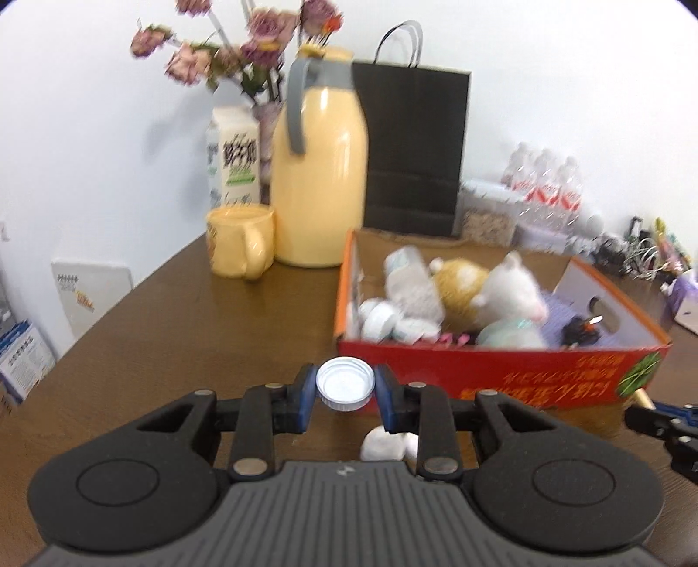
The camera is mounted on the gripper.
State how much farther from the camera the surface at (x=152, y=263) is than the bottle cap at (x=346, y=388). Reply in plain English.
The depth of the surface at (x=152, y=263) minus the depth of the bottle cap at (x=346, y=388) comes out to 63.4 centimeters.
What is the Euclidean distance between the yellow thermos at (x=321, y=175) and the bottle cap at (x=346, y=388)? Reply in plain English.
Straight-line distance, the yellow thermos at (x=321, y=175) to the bottle cap at (x=346, y=388): 33.2 centimeters.
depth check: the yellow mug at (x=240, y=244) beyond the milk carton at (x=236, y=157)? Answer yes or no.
No
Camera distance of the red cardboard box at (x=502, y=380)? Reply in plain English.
The estimated depth of the red cardboard box at (x=502, y=380) from the camera is 20.5 centimeters.
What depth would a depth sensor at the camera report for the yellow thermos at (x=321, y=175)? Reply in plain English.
The distance from the camera to the yellow thermos at (x=321, y=175) is 40.4 centimeters.
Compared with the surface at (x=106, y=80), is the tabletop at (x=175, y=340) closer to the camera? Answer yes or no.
Yes
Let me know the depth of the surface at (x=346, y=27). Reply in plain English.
The distance from the camera to the surface at (x=346, y=27) comes out to 49.9 centimeters.
